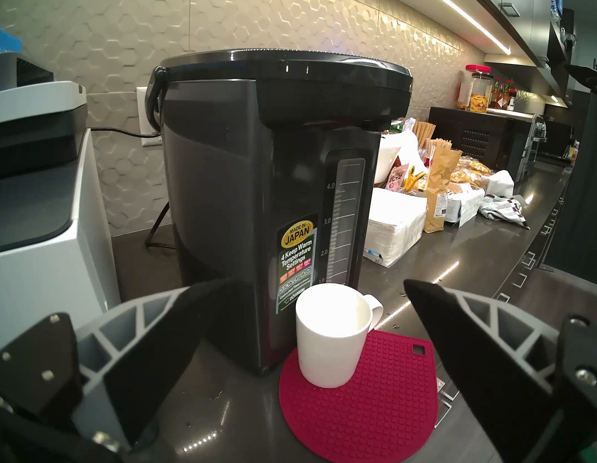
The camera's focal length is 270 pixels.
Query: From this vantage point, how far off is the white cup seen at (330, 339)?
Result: Around 25.4 centimetres.
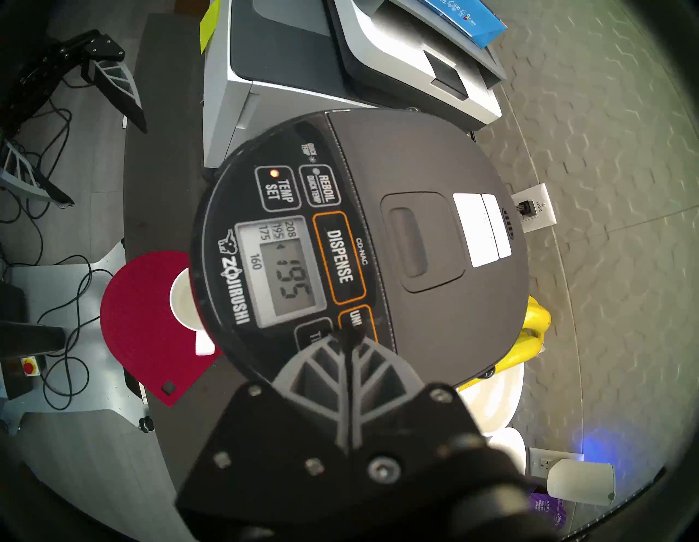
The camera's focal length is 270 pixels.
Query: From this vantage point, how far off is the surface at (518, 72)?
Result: Around 42.0 centimetres.
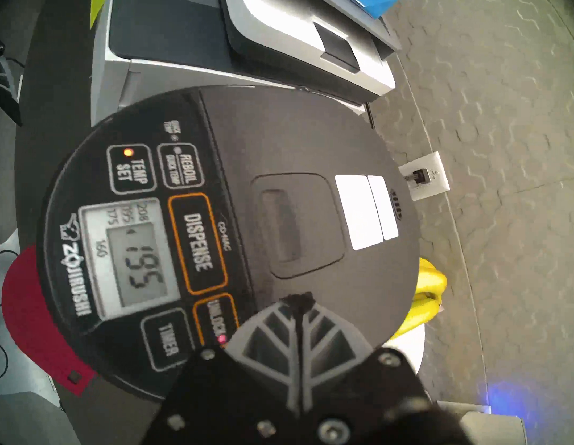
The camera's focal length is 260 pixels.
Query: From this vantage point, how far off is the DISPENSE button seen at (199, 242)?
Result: Around 11.4 centimetres.
